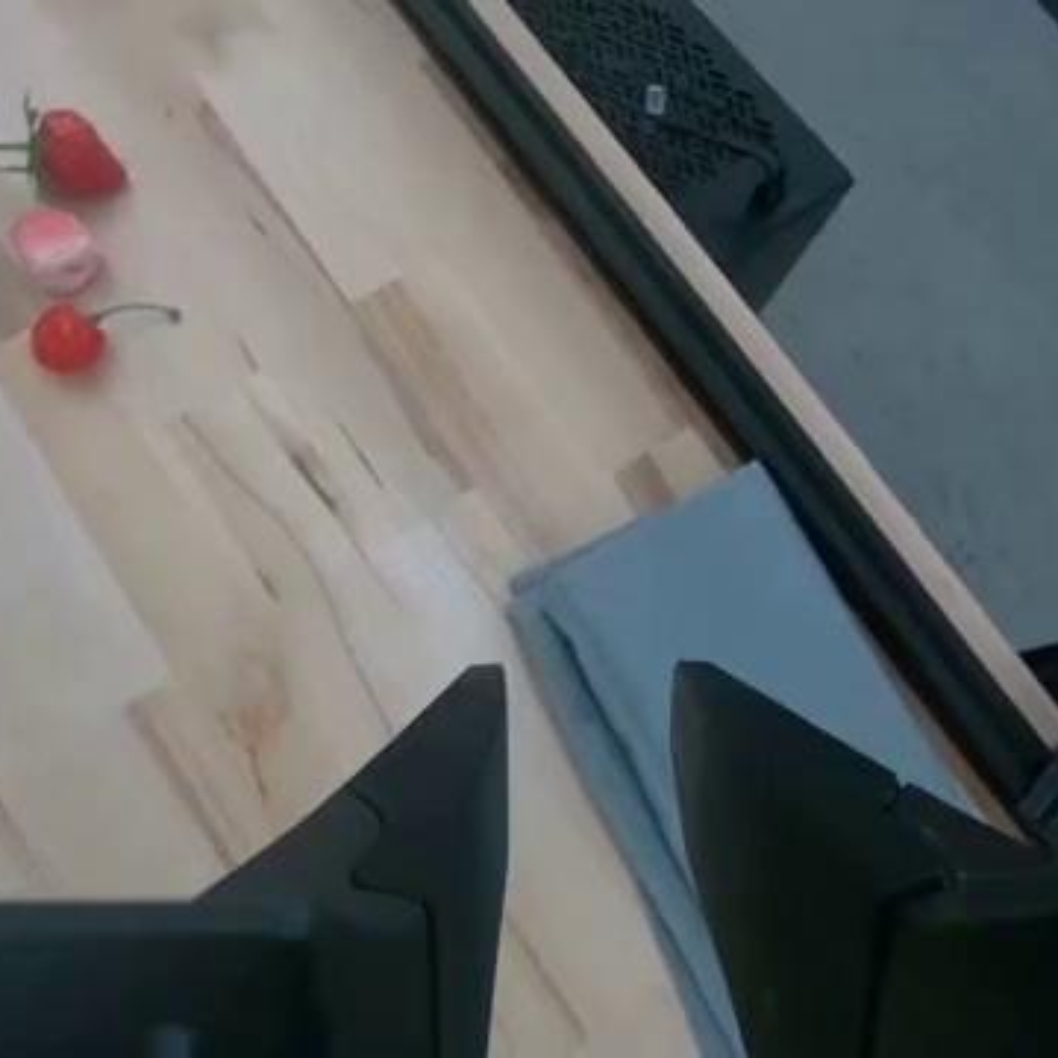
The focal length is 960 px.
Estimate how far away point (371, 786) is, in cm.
7.5
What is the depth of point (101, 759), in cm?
33.3
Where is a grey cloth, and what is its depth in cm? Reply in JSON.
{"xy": [703, 586], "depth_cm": 34.8}
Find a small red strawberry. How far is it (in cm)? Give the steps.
Pixel: (74, 171)
Edges: (39, 192), (73, 114)
Apparent size = sqrt((73 - 39)^2 + (192 - 114)^2) = 85 px
Physical size: about 3.3 cm
Distance from the camera = focal length * physical size / apparent size = 960 * 3.3 / 85 = 37.3 cm
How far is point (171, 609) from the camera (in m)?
0.348
